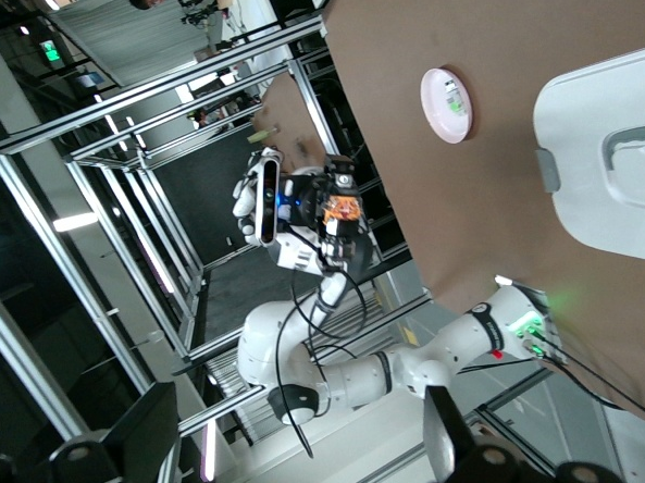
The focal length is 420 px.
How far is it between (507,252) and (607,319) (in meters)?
0.285

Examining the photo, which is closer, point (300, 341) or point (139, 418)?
point (139, 418)

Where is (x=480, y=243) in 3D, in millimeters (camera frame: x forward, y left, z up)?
(1175, -445, -4)

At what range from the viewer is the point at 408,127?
1250 mm

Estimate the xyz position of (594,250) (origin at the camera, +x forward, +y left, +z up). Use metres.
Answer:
(0.777, -0.514, -0.017)

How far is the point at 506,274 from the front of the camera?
1.121 metres

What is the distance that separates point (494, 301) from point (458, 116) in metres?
0.488

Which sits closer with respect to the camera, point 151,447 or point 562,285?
point 151,447

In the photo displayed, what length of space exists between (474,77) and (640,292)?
51.6 centimetres

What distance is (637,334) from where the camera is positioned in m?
0.773

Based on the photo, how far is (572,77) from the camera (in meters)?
0.475

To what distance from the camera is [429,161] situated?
4.050 ft

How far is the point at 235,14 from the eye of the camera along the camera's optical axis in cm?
281.6

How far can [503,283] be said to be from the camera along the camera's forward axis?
3.812 feet

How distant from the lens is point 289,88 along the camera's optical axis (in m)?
2.386

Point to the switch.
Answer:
[340, 209]

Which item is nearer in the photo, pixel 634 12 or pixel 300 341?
pixel 634 12

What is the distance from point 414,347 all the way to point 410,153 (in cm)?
61.2
